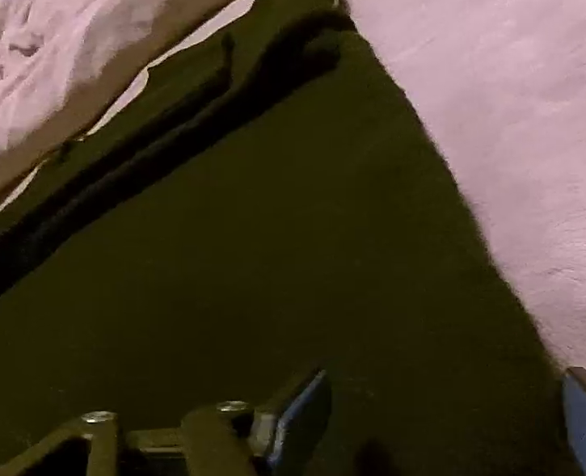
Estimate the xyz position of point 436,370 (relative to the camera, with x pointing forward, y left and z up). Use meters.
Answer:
(0.151, -0.036, -0.035)

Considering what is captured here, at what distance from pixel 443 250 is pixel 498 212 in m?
0.034

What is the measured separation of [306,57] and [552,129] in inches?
7.39

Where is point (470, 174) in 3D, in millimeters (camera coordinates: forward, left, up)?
(220, -67, 24)

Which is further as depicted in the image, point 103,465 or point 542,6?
point 542,6

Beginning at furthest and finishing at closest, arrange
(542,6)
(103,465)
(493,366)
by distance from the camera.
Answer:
1. (542,6)
2. (493,366)
3. (103,465)

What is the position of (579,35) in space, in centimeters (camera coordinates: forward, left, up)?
(23.9, -12.5, 9.3)

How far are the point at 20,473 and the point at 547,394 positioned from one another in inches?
4.43

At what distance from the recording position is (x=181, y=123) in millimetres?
415

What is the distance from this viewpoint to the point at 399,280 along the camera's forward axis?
0.180m

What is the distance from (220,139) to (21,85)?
1.869 ft

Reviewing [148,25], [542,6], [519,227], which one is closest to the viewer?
[519,227]

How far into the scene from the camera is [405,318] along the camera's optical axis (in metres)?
0.168

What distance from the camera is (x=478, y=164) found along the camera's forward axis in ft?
0.724

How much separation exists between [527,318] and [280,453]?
0.280ft

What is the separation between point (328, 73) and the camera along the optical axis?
1.101ft

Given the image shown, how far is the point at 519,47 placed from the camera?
0.260 metres

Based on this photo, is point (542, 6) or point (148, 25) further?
point (148, 25)

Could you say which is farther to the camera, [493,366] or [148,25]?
[148,25]

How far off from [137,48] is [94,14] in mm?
86

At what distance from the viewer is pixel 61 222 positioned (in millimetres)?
439

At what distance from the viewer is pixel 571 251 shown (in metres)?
0.169

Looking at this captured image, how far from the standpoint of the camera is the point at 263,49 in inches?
14.79
